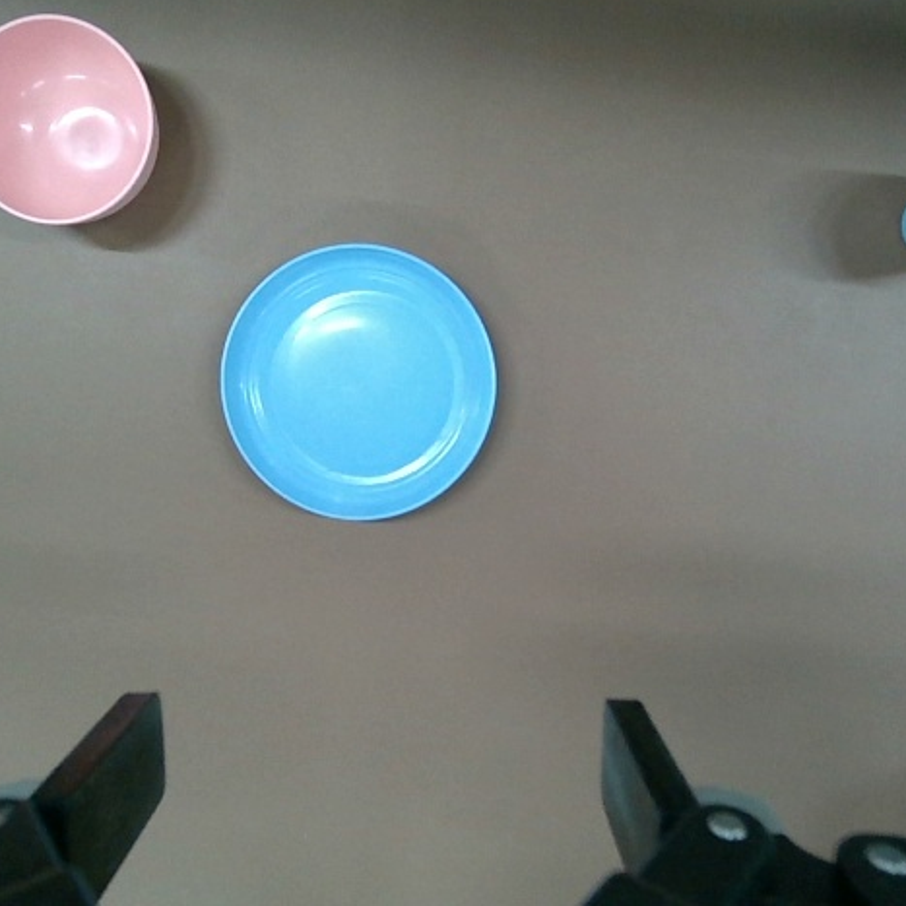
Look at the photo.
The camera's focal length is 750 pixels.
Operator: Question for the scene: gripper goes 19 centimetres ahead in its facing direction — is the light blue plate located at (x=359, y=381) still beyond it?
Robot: yes
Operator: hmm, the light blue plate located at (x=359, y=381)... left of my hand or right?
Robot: left
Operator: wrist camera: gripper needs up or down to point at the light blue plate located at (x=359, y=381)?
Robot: up
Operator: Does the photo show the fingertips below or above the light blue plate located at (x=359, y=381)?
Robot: below
